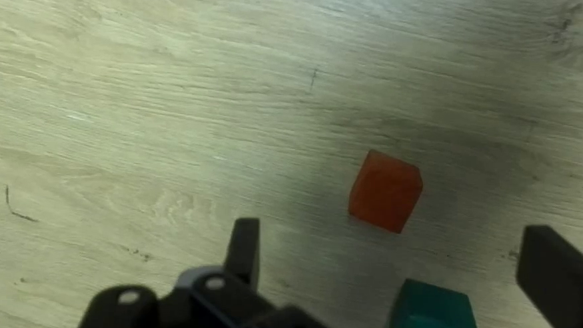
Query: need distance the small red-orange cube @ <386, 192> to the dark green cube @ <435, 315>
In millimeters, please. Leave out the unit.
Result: 100
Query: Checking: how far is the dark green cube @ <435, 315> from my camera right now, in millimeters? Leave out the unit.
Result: 356
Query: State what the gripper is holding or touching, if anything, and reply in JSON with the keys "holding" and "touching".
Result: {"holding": null, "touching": null}
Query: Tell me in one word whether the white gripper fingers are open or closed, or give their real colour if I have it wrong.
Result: Black
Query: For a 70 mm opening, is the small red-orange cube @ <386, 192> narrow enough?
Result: yes
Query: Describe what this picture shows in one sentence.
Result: Two small blocks, one red-orange and one green, sit on a pale wood-grain surface, with parts of a black gripper at the edges of the view.
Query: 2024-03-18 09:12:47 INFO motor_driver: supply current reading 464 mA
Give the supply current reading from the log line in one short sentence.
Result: The supply current reading is 464 mA.
